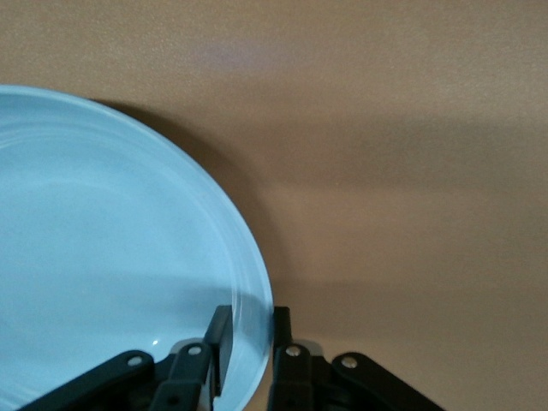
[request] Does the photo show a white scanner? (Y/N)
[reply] N
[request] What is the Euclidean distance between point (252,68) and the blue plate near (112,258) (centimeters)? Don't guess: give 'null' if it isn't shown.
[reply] 11.2 cm
